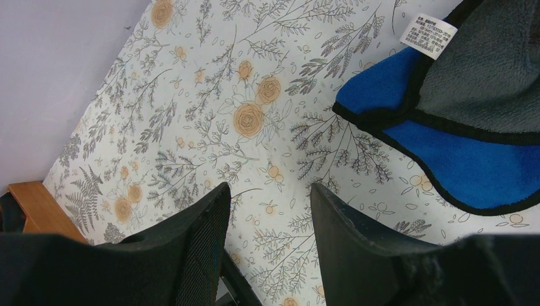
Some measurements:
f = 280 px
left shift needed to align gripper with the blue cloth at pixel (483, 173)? no
